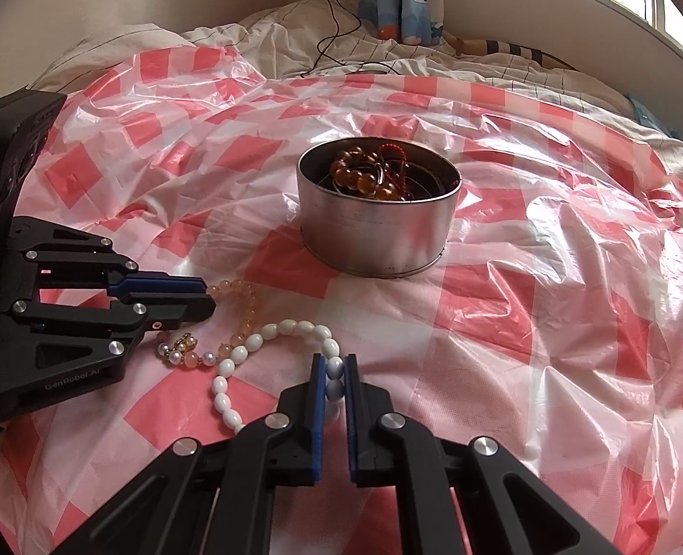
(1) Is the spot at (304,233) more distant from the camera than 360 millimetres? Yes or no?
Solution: No.
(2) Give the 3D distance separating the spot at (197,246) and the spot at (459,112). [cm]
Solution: 34.8 centimetres.
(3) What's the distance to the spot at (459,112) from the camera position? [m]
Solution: 0.324 metres.
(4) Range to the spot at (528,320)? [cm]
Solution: 13.6 centimetres.
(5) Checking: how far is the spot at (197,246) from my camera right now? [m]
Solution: 0.191 metres.
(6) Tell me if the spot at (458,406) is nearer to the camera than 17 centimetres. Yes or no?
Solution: Yes.
